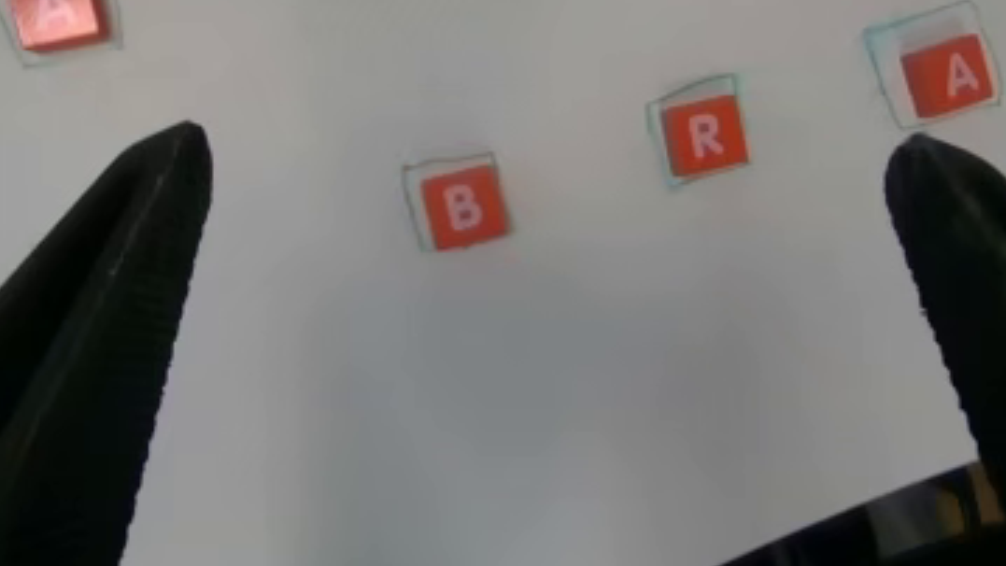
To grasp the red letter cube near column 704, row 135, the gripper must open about 3.1 cm.
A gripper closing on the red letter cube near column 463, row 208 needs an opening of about 3.1 cm.
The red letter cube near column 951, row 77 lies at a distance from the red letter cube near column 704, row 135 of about 11.6 cm.
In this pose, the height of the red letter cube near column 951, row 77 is 1.6 cm.
